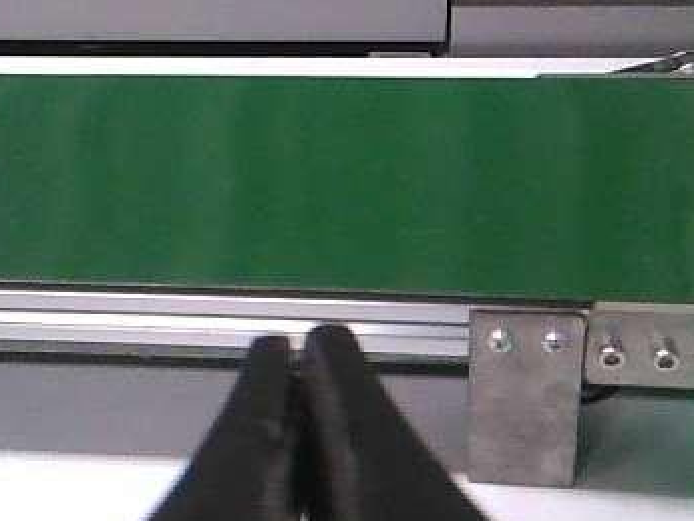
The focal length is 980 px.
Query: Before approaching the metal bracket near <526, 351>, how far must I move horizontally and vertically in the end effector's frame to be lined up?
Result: 6.6cm right, then 8.9cm down
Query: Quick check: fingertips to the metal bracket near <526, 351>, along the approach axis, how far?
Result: Roughly 15.0cm
